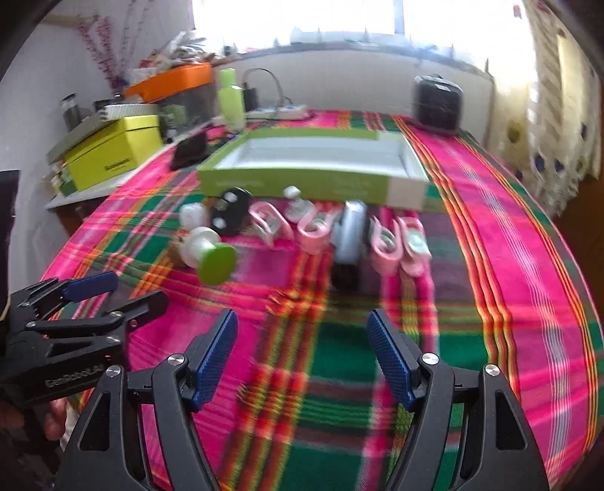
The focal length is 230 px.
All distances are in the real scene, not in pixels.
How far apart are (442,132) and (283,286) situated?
50.3cm

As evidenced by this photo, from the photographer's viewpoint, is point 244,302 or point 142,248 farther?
point 142,248

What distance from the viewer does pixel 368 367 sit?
0.11 metres

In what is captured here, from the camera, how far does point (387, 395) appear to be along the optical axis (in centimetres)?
10.1

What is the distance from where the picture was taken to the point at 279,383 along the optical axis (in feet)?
0.37

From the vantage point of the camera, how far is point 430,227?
0.627ft

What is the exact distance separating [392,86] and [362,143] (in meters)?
0.46

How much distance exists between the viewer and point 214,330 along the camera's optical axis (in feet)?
0.30

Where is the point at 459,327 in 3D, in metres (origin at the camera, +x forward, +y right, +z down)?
(0.121, 0.105, 0.049)

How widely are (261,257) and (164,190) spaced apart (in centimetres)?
22.8

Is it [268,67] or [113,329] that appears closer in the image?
[113,329]

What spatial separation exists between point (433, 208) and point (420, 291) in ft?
0.37

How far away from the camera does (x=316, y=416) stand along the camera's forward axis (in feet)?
0.32

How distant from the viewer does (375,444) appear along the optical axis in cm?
8.3

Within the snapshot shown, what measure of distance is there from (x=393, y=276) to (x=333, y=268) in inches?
1.93

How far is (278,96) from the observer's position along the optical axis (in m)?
0.63

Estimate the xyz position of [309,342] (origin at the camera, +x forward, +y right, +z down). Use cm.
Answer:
(12.9, 0.6, 5.2)

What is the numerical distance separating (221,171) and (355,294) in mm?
183

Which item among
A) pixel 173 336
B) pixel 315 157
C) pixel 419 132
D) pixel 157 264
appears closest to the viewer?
pixel 173 336

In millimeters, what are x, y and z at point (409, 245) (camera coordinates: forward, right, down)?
(149, 75, -6)

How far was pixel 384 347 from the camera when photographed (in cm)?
8.8

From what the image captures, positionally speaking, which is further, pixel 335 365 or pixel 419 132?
pixel 419 132

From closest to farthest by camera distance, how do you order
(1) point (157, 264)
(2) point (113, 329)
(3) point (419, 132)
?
(2) point (113, 329) → (1) point (157, 264) → (3) point (419, 132)
